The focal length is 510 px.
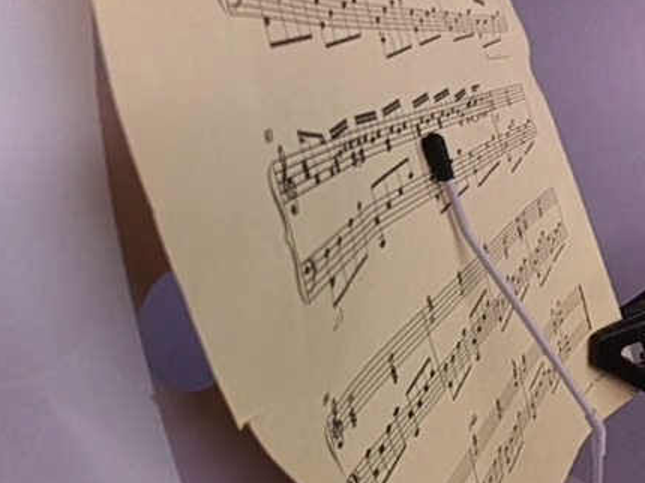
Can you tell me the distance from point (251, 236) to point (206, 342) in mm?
18

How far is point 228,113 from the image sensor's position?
0.077 meters

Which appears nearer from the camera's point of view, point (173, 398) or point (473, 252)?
point (173, 398)

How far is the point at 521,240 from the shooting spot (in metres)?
0.171

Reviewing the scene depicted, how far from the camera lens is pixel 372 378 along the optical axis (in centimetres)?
10.0

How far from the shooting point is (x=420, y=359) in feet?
0.379

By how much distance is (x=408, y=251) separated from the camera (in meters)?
0.117

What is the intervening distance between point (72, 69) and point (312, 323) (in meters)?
0.056

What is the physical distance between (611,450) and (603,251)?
27.6cm

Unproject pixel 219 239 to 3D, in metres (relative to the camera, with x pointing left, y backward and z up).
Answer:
(0.015, -0.073, 0.000)

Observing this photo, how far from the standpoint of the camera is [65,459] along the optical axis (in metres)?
0.060

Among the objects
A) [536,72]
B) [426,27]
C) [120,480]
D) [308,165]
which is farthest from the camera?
[536,72]

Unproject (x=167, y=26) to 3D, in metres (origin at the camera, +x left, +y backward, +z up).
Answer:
(0.023, -0.068, 0.031)

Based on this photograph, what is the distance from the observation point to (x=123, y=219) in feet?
0.232

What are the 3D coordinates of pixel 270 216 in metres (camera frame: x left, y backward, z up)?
(0.008, -0.082, 0.004)

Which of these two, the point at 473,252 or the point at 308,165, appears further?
the point at 473,252

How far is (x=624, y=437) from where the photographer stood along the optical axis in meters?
0.553

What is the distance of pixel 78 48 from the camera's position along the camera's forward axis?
0.217 ft

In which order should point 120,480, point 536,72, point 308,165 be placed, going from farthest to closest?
point 536,72, point 308,165, point 120,480

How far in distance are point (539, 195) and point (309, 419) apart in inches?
5.71

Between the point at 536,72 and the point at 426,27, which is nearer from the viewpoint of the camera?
the point at 426,27

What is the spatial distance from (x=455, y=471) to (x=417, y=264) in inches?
2.24

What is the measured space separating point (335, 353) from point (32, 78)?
2.67 inches
